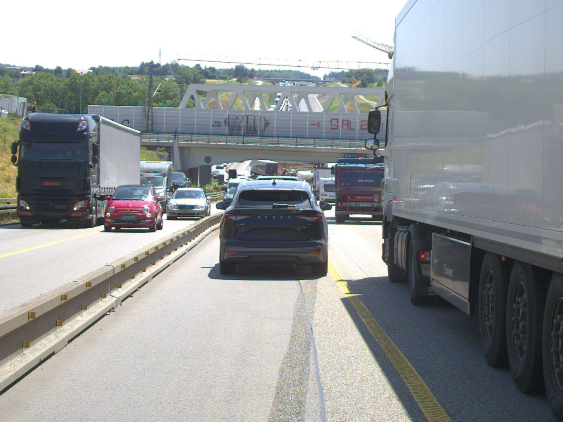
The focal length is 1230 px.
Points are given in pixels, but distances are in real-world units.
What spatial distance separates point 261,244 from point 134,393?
1042 centimetres

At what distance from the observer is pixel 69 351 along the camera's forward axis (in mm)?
11004

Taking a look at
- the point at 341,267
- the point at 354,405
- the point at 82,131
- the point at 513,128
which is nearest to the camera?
the point at 354,405

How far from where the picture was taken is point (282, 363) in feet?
34.7

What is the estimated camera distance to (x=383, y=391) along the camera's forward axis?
30.4 ft

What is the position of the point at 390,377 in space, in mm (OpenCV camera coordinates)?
(875, 1334, 9914)

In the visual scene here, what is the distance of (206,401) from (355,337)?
401 centimetres

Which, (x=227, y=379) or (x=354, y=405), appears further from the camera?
(x=227, y=379)

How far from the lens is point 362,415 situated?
8238mm

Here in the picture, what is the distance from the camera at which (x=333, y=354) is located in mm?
11151

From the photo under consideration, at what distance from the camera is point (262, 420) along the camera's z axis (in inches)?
314

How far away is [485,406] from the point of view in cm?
867

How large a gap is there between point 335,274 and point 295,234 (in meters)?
1.19

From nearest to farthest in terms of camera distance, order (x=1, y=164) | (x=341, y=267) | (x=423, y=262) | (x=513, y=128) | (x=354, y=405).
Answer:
(x=354, y=405) → (x=513, y=128) → (x=423, y=262) → (x=341, y=267) → (x=1, y=164)

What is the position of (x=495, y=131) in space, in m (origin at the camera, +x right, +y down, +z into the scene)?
(1.76, -0.65, 10.10)

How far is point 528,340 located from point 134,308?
6857mm

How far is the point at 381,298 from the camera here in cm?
1674

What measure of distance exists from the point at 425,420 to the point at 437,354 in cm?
320

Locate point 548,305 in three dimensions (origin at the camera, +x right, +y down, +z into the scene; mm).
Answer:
(1923, 676, 8870)

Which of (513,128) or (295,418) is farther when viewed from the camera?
(513,128)

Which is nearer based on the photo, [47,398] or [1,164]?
[47,398]

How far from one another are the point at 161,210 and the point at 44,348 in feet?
96.9

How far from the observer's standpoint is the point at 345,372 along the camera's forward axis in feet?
33.1
